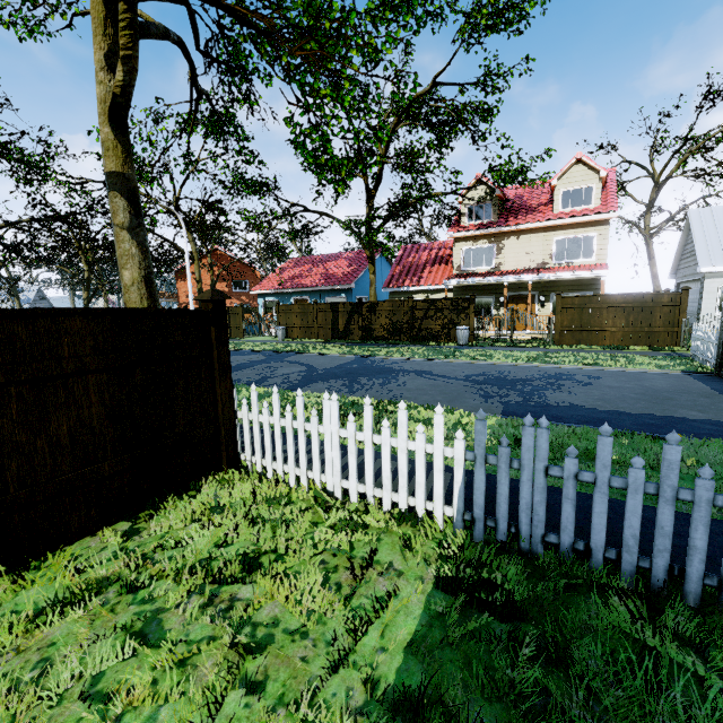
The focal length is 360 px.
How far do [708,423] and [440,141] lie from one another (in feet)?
65.6

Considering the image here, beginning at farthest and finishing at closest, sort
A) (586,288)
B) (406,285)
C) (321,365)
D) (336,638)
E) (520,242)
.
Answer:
(406,285) > (520,242) > (586,288) > (321,365) > (336,638)

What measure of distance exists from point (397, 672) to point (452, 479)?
259cm

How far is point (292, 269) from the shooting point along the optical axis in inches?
1299

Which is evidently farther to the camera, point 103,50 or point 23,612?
point 103,50

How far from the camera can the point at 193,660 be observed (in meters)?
2.13

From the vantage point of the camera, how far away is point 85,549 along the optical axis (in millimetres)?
3150

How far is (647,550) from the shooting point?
10.1 ft

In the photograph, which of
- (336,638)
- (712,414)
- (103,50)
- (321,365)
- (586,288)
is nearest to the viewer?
(336,638)

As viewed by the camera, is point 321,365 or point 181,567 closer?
point 181,567

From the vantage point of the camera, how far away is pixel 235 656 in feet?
7.06

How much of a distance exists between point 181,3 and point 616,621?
53.7 ft

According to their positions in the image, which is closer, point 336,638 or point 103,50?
point 336,638

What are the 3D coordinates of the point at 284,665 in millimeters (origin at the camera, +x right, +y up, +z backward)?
(-447, -1760, -2090)

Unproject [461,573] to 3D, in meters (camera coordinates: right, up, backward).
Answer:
(0.77, -1.63, -2.79)

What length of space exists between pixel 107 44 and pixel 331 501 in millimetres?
12990

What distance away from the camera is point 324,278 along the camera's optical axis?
94.6 ft

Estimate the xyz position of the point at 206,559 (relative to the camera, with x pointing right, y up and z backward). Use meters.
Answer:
(-1.30, -1.66, -3.03)

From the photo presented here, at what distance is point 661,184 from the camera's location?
95.4ft

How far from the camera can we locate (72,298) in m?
64.7

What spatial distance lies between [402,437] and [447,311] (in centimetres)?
1669

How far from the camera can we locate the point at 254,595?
2529 millimetres

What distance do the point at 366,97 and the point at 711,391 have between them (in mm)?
13752
